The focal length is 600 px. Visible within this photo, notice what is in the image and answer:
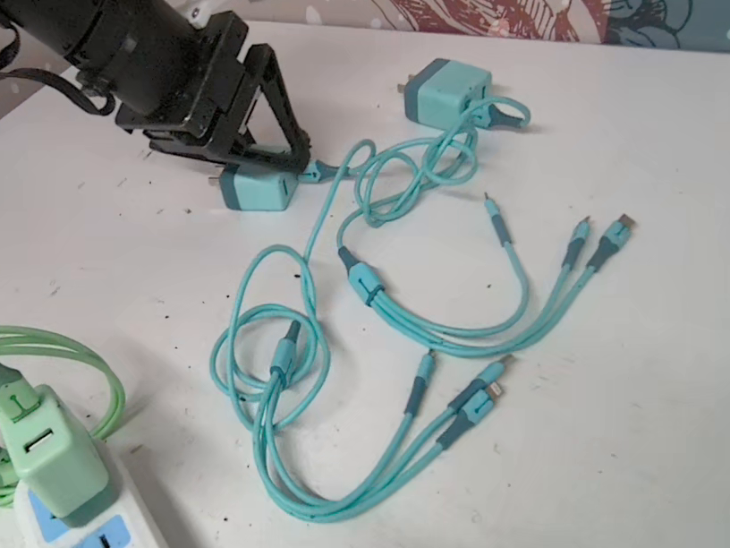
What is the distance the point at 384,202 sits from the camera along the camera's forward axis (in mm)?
407

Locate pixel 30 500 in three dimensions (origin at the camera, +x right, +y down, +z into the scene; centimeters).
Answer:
(-15.2, 9.6, 24.1)

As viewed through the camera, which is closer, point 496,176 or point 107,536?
point 107,536

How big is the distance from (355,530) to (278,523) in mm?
35

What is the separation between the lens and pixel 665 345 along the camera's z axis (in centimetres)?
30.6

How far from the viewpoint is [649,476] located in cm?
26.1

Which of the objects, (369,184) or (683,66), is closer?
(369,184)

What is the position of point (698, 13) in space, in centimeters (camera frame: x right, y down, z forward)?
(22.7, -16.6, 50.9)

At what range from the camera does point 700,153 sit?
0.400 meters

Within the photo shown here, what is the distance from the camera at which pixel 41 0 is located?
11.44 inches

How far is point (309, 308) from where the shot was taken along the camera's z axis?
346mm

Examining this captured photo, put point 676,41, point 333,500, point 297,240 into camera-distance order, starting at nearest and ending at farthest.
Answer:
point 333,500 < point 297,240 < point 676,41

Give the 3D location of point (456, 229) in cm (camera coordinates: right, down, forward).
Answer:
(5.0, -2.2, 38.2)

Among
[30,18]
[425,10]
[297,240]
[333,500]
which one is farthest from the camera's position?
[425,10]

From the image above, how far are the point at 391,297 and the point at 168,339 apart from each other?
0.133 m

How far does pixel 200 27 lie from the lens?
377mm

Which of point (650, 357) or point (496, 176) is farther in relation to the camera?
point (496, 176)

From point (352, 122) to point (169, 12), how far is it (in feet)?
0.571

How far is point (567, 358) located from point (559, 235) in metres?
0.084

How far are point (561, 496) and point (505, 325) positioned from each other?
90 mm

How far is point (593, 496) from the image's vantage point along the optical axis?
0.256m

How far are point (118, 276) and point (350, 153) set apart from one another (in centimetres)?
18.1

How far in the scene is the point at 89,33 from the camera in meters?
0.311
